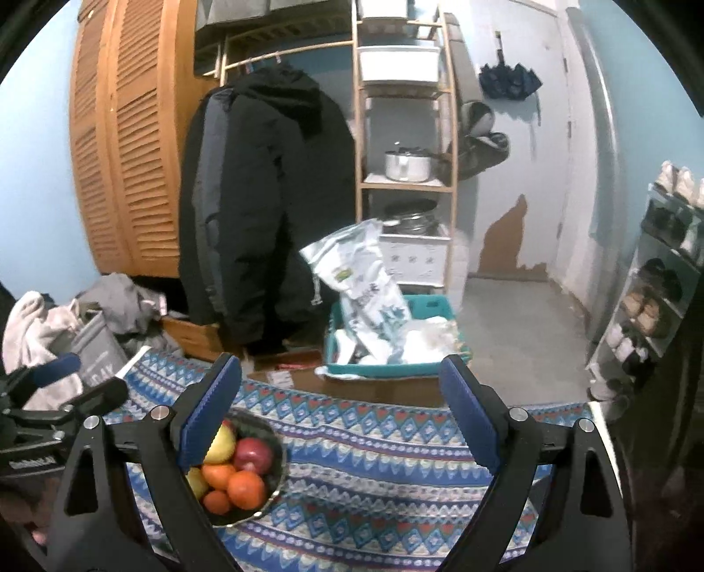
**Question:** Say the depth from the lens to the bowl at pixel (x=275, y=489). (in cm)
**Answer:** 30.6

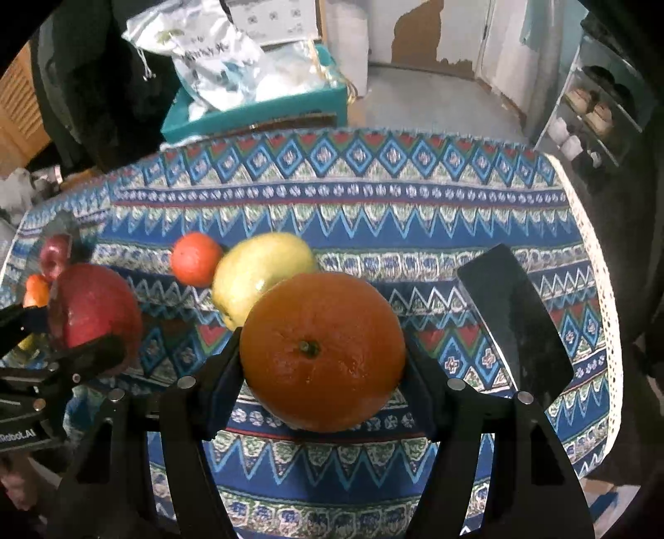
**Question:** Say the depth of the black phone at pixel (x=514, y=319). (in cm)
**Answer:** 16.9

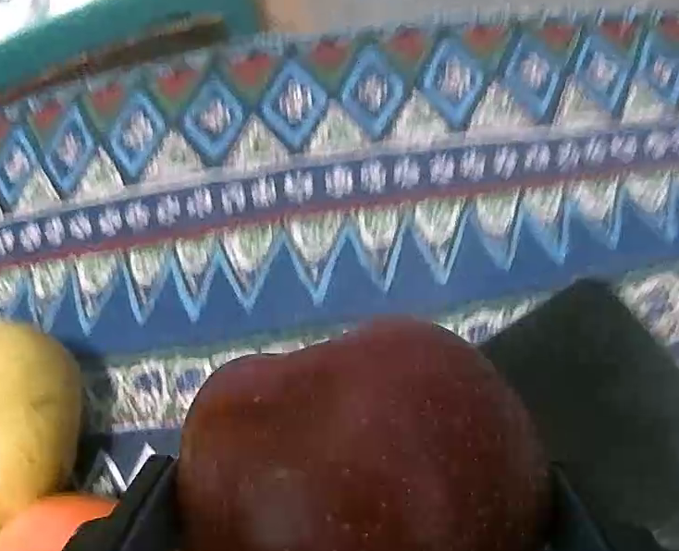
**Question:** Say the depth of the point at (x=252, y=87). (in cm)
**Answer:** 24.7

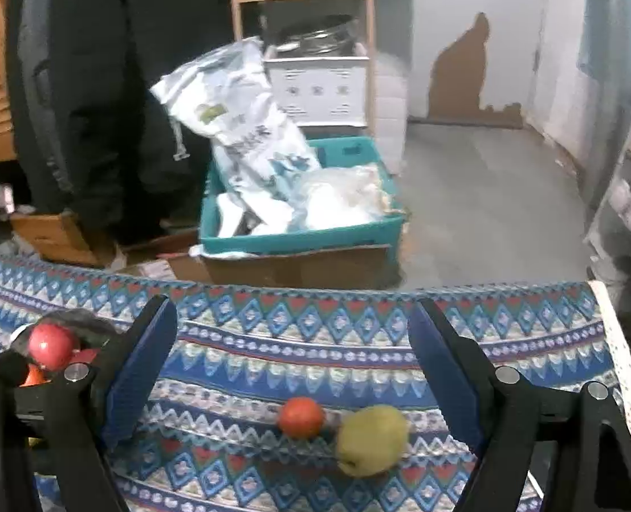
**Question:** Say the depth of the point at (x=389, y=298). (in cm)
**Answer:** 43.6

